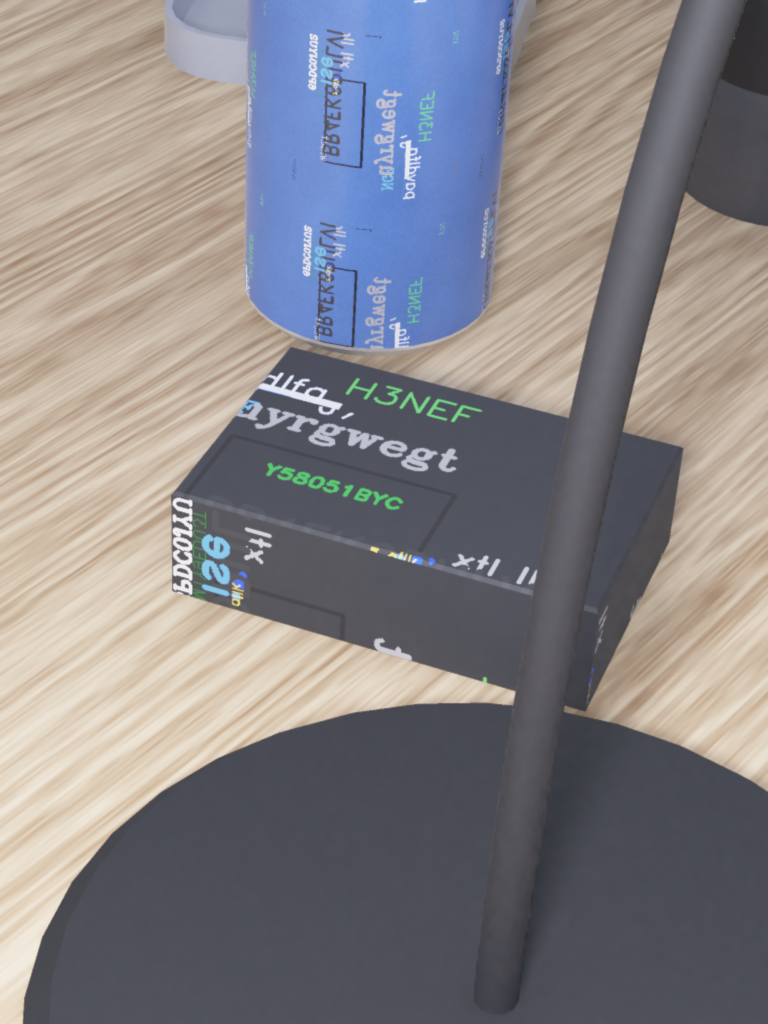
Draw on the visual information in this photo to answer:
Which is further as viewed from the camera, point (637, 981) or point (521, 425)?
point (521, 425)

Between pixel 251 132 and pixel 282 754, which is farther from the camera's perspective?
pixel 251 132

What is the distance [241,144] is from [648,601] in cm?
23.2

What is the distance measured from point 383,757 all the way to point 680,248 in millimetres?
247

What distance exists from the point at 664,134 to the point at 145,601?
23.7cm

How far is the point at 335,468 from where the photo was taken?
0.512 m

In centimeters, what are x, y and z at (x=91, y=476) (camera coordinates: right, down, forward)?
(-7.0, -0.8, 55.3)

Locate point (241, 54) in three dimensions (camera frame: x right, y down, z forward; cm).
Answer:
(-4.4, -14.0, 71.4)

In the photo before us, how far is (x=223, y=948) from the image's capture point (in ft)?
1.353

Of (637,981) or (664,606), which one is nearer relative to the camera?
(637,981)

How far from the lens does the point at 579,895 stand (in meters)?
0.427

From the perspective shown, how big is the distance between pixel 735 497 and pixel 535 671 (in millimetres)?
211

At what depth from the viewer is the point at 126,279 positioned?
2.051 ft

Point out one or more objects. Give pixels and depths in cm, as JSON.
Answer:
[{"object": "box", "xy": [409, 519], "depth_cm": 49.9}]

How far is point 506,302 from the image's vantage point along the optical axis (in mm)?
625

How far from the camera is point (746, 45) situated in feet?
2.090

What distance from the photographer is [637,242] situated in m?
0.317

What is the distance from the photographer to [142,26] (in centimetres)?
74.9
